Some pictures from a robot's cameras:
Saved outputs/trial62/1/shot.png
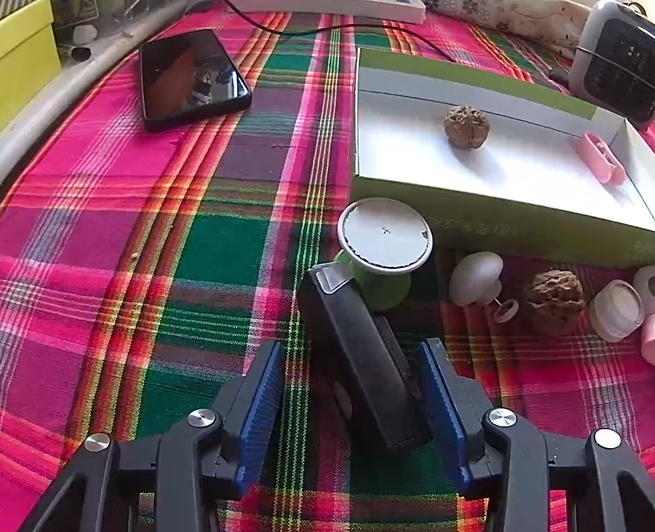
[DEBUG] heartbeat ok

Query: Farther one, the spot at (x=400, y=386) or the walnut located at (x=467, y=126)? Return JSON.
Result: {"answer": "walnut located at (x=467, y=126)"}
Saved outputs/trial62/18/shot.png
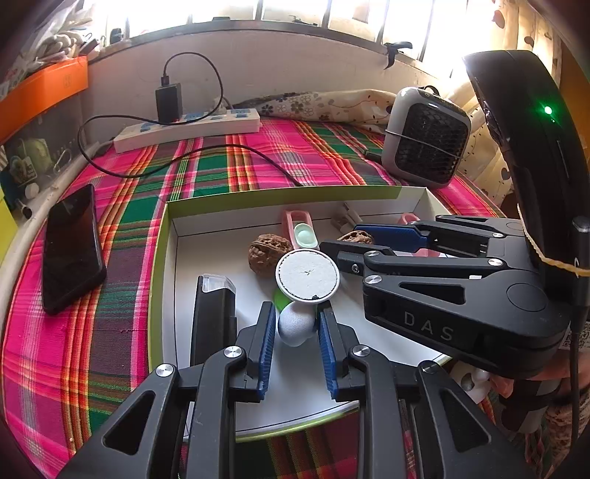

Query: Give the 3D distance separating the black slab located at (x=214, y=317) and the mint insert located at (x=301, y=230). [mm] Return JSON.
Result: {"answer_mm": 81}
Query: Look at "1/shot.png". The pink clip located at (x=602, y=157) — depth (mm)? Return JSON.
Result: {"answer_mm": 201}
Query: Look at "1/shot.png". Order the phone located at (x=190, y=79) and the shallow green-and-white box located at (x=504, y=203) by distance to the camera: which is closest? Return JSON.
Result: {"answer": "shallow green-and-white box"}
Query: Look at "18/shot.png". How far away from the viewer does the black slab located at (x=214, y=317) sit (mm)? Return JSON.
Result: {"answer_mm": 100}
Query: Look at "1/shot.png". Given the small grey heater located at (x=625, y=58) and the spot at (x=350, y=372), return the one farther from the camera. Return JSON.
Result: {"answer": "small grey heater located at (x=625, y=58)"}
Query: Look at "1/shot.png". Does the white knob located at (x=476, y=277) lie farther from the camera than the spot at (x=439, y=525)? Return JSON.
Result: {"answer": true}
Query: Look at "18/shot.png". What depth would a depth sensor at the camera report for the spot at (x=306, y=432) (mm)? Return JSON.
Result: {"answer_mm": 90}
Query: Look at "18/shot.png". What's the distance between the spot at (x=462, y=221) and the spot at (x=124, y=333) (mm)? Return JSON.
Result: {"answer_mm": 235}
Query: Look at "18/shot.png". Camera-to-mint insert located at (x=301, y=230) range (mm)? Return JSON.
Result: {"answer_mm": 152}
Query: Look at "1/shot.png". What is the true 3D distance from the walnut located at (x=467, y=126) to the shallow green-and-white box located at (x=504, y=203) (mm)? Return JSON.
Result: {"answer_mm": 85}
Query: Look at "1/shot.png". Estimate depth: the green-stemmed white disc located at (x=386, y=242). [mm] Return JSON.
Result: {"answer_mm": 123}
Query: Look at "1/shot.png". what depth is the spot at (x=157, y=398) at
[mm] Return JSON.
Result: {"answer_mm": 115}
